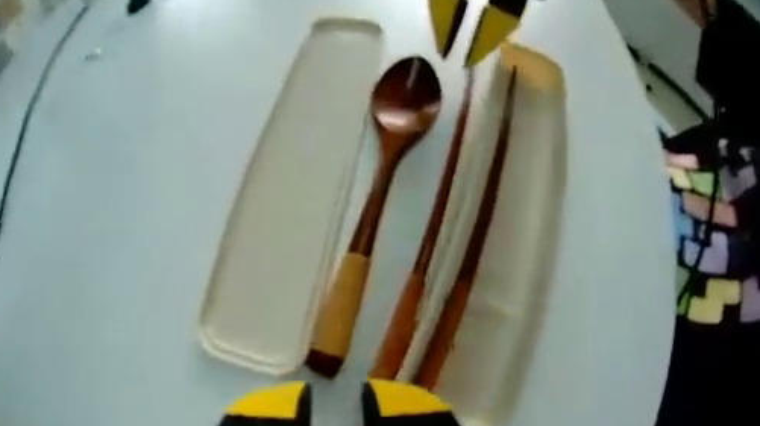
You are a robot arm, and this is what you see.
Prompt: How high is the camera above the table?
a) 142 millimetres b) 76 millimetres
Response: a)

